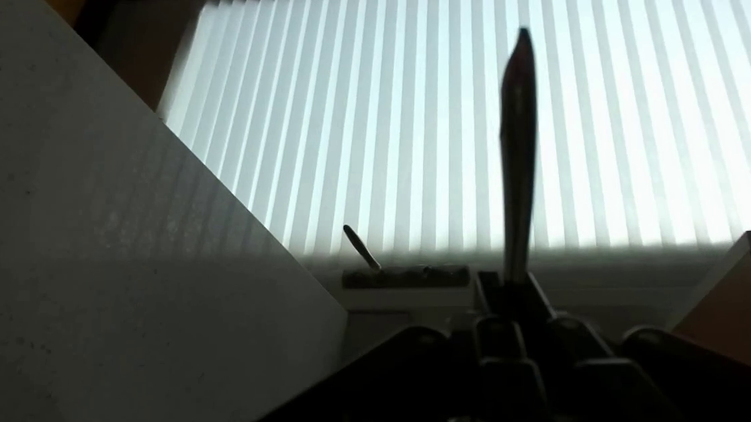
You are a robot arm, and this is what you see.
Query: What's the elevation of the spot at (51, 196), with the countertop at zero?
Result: 0.0 centimeters
